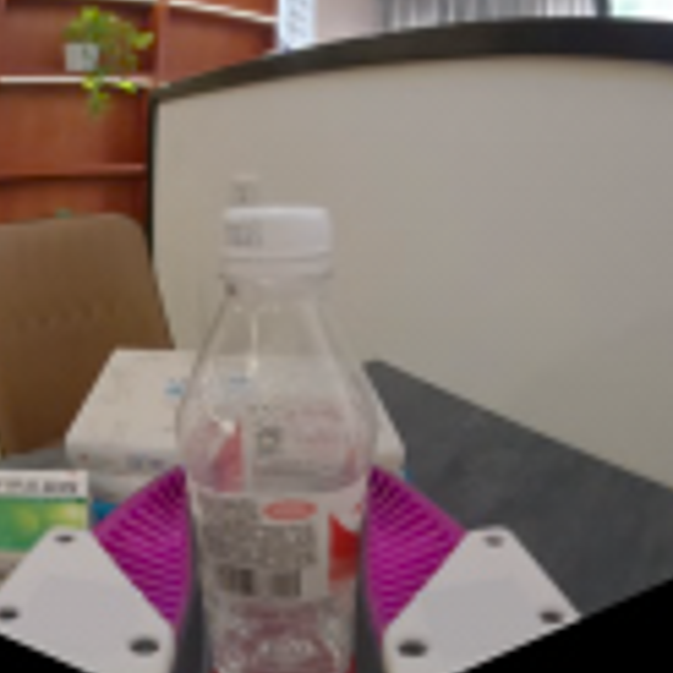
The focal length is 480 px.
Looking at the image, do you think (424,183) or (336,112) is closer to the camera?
(424,183)

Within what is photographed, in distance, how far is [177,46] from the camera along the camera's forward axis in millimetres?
2004

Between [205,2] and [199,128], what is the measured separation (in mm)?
1593

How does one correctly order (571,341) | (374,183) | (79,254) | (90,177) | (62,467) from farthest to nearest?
(90,177) > (79,254) > (374,183) > (571,341) > (62,467)

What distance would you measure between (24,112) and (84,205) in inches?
21.76

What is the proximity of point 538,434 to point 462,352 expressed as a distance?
134mm

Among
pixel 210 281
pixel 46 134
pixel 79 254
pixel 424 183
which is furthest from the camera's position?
pixel 46 134

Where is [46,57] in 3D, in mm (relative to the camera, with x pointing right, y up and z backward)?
(-1305, 1251, -1611)

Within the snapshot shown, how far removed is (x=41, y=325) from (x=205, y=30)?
6.736 feet

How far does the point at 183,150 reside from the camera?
0.963 metres

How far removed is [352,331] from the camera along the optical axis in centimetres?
68.1

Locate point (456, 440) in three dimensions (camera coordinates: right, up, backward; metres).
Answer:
(0.123, -0.107, -0.470)

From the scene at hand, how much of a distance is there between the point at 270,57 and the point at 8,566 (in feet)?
2.490

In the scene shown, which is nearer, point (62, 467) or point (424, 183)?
point (62, 467)

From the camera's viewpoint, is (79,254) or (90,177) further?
(90,177)

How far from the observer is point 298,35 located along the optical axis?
2.389 ft

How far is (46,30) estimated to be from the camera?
155.1 cm

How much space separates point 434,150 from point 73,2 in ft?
7.057

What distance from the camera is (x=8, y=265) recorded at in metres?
0.700

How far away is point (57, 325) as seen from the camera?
786 mm

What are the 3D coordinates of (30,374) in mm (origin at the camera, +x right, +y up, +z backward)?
(-555, -88, -750)

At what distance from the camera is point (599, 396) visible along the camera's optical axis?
0.427 metres

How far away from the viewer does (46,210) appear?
1873 millimetres
